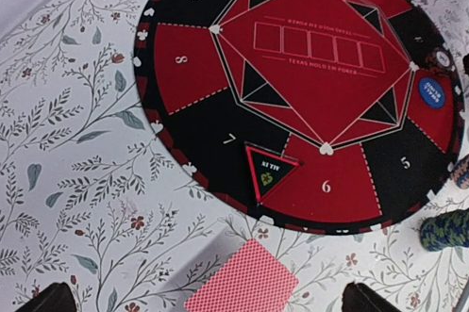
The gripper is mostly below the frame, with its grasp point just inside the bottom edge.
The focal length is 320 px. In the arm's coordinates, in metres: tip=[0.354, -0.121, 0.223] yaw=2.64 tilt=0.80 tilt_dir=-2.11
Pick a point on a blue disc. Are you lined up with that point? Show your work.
Blue disc: at (430, 90)
Going straight down, the gripper lands at: (200, 272)
Gap right in the image ≈ 0.322 m
Gap up in the image ≈ 0.211 m
Image right, in the arm's axes = (cos(yaw), sin(yaw)) = (cos(2.64), sin(2.64)) = (-0.877, 0.481)
Image up, in the arm's axes = (-sin(yaw), cos(yaw)) = (-0.481, -0.877)
Move = gap right × image right + gap up × image up = 0.322 × (-0.877, 0.481) + 0.211 × (-0.481, -0.877) = (-0.384, -0.030) m
Goal = tip + move = (0.354, -0.121) + (-0.384, -0.030) = (-0.030, -0.151) m
Distance to move = √((-0.384)² + (-0.030)²) = 0.385 m
Lined up (within 0.02 m)? 0.385 ≥ 0.02, so no
